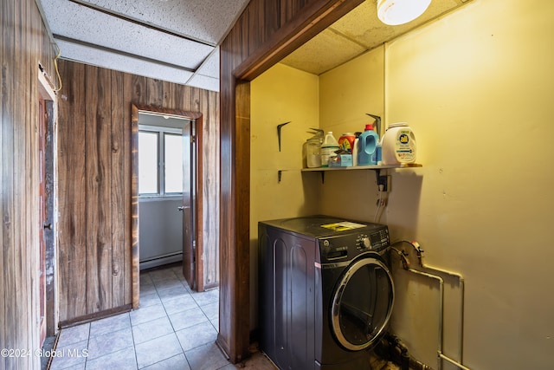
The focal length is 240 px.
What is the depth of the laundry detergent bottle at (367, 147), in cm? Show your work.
Endpoints: (369, 124), (367, 165)
Actual size ≈ 29.4 cm
Apparent size = sqrt((369 - 367)^2 + (165 - 124)^2) = 41 px
Depth = focal length * actual size / apparent size = 240 * 29.4 / 41 = 172.1 cm
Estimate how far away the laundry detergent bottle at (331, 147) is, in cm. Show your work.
Endpoints: (333, 134), (321, 166)
Actual size ≈ 27.0 cm
Apparent size = sqrt((333 - 321)^2 + (166 - 134)^2) = 34 px
Depth = focal length * actual size / apparent size = 240 * 27.0 / 34 = 190.6 cm
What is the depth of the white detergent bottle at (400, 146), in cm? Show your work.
Endpoints: (398, 122), (398, 164)
Actual size ≈ 26.1 cm
Apparent size = 164 - 122 = 42 px
Depth = focal length * actual size / apparent size = 240 * 26.1 / 42 = 149.1 cm
